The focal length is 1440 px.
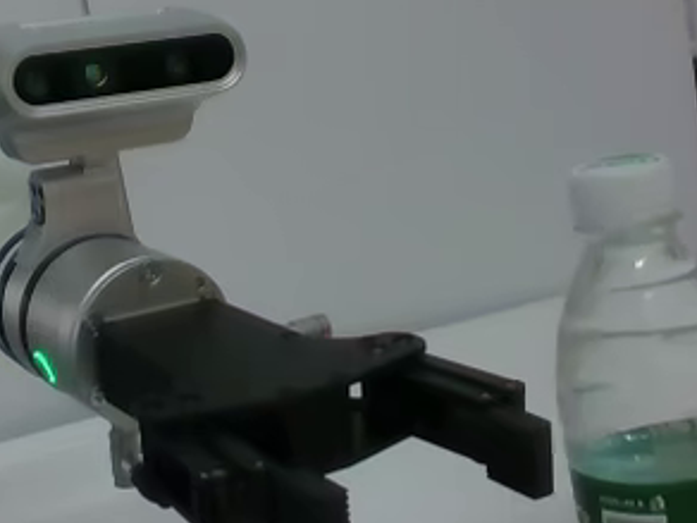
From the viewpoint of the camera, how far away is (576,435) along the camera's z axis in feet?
1.563

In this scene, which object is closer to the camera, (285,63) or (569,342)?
(569,342)

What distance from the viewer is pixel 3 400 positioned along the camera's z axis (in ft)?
2.954

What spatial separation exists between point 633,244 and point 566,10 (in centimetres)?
55.5

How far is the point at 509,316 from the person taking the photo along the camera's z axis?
991mm

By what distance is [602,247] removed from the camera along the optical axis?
464 millimetres

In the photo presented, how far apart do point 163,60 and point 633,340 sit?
0.170 metres

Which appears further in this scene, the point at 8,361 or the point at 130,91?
the point at 8,361

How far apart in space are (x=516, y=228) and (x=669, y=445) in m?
0.551

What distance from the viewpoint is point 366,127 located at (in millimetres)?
958

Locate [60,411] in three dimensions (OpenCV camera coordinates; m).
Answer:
(-0.184, 0.097, 0.917)

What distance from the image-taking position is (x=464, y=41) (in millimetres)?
967

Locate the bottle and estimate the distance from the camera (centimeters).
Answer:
(669, 476), 45.9 centimeters

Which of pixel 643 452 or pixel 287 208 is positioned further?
pixel 287 208

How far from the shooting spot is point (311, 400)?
0.381 meters

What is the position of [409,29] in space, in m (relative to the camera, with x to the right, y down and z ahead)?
(0.040, -0.153, 0.954)

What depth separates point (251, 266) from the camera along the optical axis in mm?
951

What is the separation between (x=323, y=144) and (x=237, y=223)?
0.077 m
